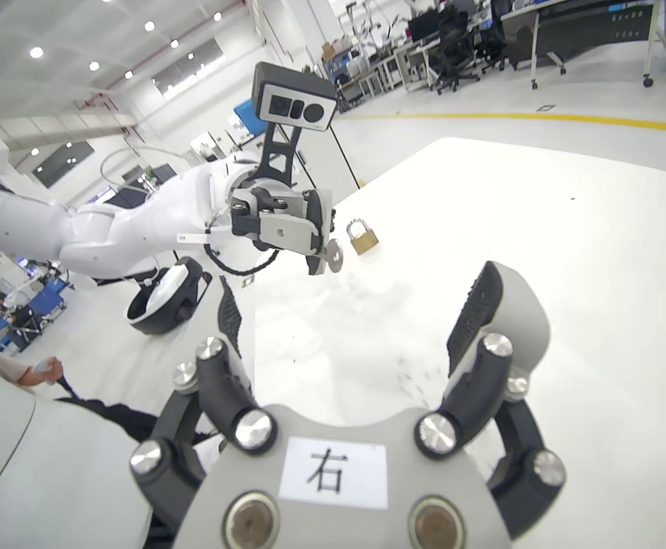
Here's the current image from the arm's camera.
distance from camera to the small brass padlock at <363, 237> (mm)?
Its depth is about 438 mm.
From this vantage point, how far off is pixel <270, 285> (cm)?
It's 54 cm away.
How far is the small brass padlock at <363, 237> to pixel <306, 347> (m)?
Around 0.20 m, point to point.
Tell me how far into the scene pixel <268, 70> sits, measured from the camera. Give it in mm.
I'd say 193 mm.
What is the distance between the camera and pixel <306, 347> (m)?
It's about 0.35 m away.
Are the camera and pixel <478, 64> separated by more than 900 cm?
No.
